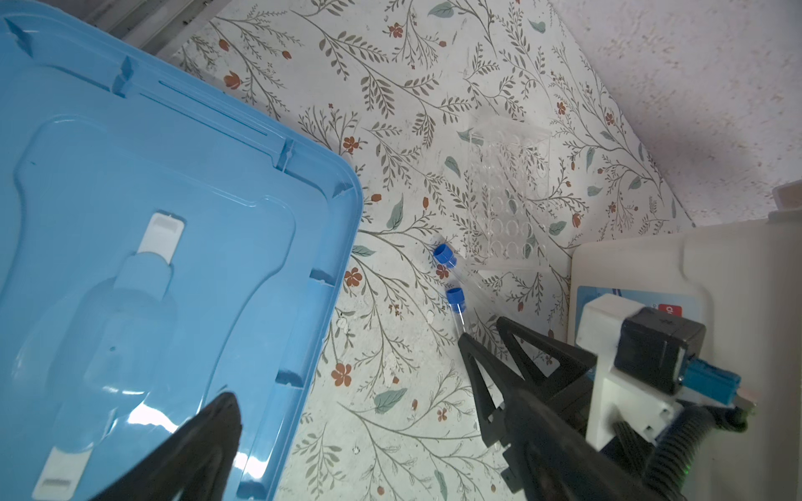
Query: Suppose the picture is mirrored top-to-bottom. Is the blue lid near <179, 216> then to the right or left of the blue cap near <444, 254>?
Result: Left.
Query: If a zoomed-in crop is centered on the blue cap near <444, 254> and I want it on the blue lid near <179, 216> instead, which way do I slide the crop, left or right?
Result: Left.
